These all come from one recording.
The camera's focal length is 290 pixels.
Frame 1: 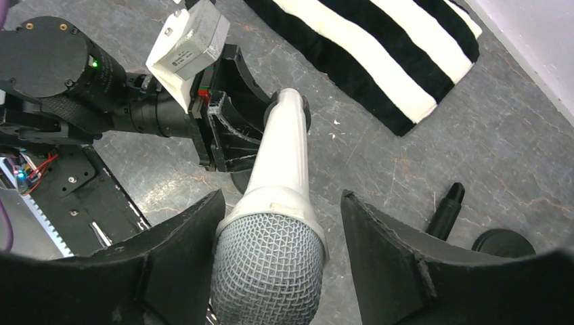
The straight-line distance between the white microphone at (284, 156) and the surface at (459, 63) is 19 inches.
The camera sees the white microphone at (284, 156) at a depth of 6 inches.
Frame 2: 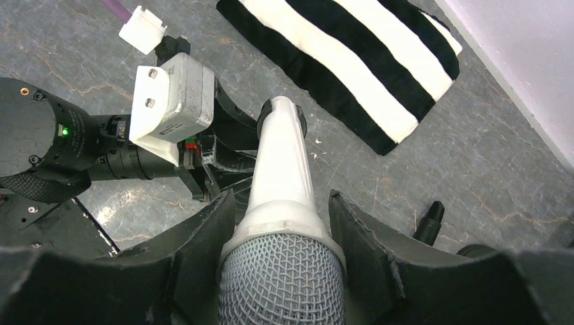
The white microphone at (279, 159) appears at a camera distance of 6 inches.
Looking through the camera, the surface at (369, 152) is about 20 inches away.
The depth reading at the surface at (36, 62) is 18 inches.
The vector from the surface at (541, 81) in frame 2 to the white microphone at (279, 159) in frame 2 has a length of 24 inches.
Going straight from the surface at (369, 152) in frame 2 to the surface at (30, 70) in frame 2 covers 22 inches.
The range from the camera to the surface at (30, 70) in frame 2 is 18 inches.
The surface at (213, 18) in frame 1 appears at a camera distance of 8 inches.
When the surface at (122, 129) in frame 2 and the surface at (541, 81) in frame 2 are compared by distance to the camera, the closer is the surface at (122, 129) in frame 2.
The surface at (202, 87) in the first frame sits 9 inches from the camera.
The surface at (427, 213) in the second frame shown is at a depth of 20 inches.
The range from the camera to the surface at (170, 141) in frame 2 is 7 inches.
